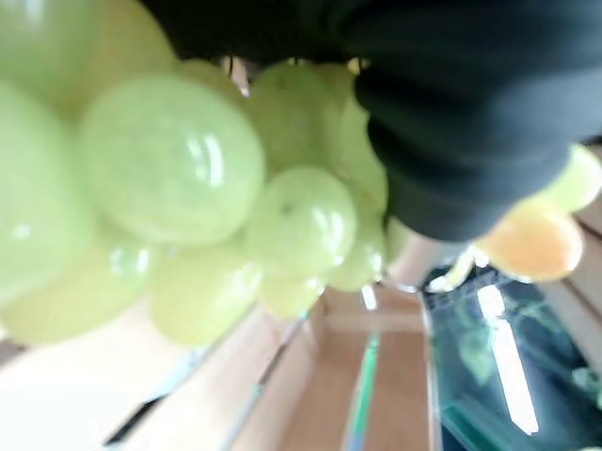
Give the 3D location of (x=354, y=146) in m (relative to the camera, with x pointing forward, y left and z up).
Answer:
(0.078, -0.012, 0.026)

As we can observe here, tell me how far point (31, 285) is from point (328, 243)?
0.185 ft

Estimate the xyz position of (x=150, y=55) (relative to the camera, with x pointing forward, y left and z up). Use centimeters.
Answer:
(6.3, 3.3, 4.0)

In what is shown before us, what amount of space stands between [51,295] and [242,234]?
0.041 meters

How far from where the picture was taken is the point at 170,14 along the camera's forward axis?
0.240 ft

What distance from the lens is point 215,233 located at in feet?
0.199

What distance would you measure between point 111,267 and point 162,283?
0.050 feet

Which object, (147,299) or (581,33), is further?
(147,299)

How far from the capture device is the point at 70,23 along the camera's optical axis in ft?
0.174

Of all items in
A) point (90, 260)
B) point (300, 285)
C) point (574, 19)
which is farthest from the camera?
point (300, 285)

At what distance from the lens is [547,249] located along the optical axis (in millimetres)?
86

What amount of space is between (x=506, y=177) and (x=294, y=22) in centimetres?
5.9

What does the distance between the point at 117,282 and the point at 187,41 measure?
6.6 cm

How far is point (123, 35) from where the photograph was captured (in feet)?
0.194

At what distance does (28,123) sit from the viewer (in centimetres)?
4.7

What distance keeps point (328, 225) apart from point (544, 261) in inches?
2.85

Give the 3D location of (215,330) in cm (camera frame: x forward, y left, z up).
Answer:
(8.0, 2.5, -2.4)

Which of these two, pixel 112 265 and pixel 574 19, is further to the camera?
pixel 112 265

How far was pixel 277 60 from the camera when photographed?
84mm

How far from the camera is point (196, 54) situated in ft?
0.274

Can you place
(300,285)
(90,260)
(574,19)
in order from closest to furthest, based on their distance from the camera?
(574,19), (90,260), (300,285)

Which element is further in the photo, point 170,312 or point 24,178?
point 170,312

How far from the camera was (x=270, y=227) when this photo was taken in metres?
0.066
